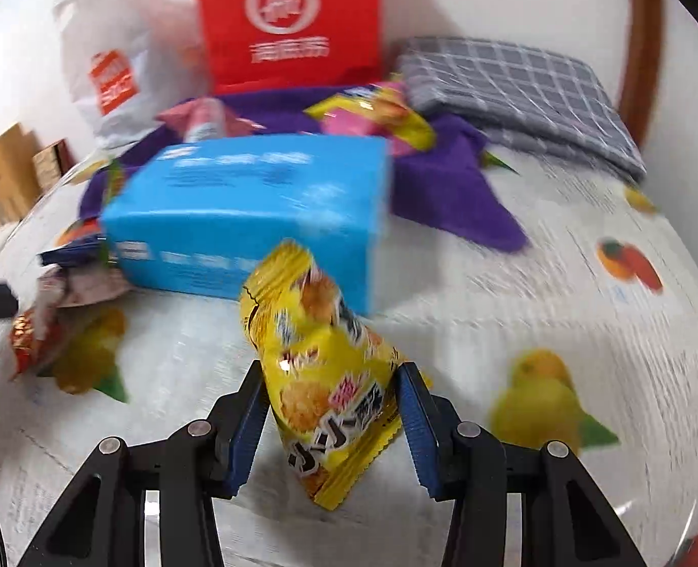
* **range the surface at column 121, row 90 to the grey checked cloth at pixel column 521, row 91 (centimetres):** 55
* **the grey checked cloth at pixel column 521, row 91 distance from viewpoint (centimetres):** 30
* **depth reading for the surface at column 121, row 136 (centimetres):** 36
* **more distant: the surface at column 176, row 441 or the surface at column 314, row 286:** surface at column 314, row 286
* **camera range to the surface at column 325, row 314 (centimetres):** 9
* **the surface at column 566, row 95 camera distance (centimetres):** 30
